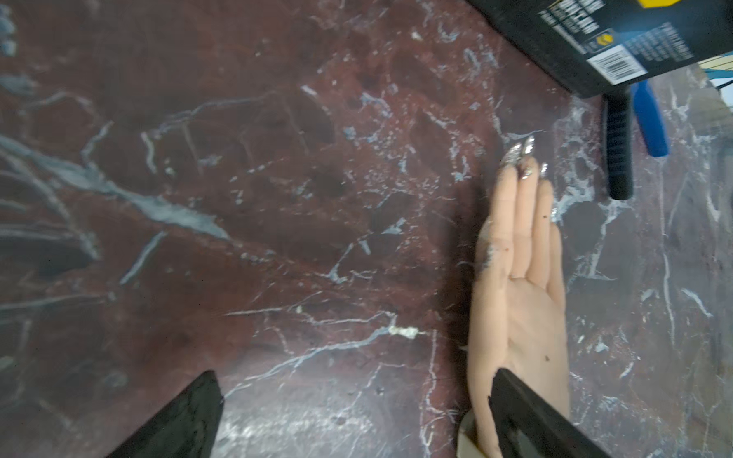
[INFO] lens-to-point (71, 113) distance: 93 millimetres
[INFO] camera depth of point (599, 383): 272 millimetres
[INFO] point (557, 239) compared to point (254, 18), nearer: Point (254, 18)
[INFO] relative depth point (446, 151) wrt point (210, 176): 67 millimetres
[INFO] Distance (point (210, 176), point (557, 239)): 218 millimetres
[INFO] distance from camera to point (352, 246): 147 millimetres
